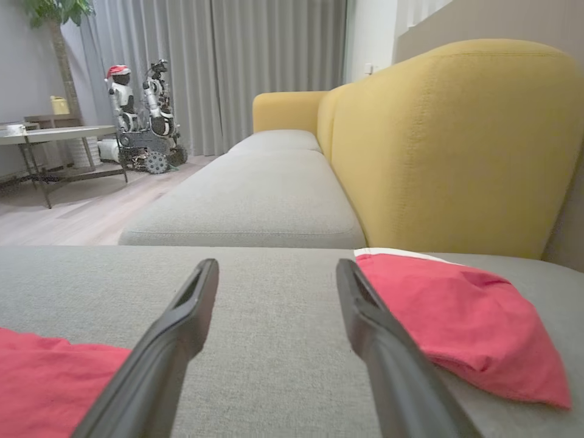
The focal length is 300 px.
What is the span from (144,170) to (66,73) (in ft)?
3.838

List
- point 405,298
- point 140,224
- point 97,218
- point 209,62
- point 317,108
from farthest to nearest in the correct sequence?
point 209,62, point 317,108, point 97,218, point 140,224, point 405,298

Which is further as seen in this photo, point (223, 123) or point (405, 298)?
point (223, 123)

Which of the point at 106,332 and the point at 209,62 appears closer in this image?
the point at 106,332

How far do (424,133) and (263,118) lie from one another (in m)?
2.462

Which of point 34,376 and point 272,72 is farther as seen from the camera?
point 272,72

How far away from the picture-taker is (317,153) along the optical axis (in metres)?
1.536

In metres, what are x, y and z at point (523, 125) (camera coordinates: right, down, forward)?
(0.364, -0.146, 0.497)

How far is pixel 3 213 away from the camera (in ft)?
5.790

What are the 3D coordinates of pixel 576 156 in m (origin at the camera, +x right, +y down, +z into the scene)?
(0.469, -0.103, 0.515)

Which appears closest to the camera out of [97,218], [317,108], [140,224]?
[140,224]

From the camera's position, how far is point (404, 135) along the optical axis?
0.546m

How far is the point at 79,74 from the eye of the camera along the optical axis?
3273 millimetres

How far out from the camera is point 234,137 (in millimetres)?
3682

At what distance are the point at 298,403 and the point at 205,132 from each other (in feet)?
12.458

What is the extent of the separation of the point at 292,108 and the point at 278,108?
121 mm

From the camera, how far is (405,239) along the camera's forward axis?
1.925 ft

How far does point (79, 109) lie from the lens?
2918 millimetres

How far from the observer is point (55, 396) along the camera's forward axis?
0.170m

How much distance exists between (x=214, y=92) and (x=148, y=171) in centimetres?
128.9

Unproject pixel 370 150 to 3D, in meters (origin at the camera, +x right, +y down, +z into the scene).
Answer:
(0.181, -0.158, 0.728)

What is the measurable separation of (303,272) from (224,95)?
3568 mm

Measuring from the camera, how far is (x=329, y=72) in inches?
135.35
